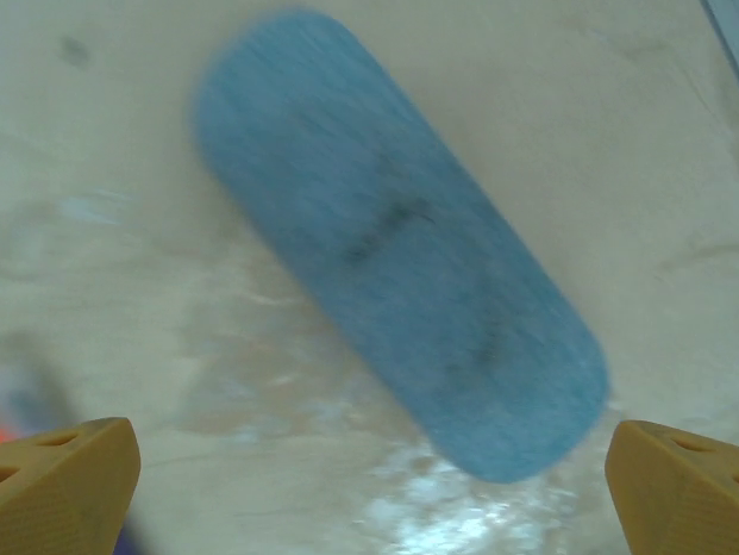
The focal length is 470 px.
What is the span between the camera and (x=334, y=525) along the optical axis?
6.39 inches

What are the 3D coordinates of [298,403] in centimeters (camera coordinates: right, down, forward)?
(-2.5, 4.4, 16.2)

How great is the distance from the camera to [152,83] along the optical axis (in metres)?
0.161

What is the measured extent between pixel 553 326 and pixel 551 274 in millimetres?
19

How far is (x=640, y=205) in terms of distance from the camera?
173 mm

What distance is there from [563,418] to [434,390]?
0.160 feet

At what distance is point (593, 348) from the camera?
17.0 centimetres

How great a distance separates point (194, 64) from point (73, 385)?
4.64 inches

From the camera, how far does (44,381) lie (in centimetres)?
15.6

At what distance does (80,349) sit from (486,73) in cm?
17.3

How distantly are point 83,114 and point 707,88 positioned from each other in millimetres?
231

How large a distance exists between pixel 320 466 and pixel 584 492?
0.097m

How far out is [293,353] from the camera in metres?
0.163

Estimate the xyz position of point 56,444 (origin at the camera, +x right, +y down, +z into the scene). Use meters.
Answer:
(-0.054, 0.029, 0.081)

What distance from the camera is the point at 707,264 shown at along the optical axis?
0.175 meters

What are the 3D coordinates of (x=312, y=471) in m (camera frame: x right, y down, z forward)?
(-0.020, 0.068, 0.162)

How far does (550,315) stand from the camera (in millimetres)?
169

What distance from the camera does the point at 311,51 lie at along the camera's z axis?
0.537 ft
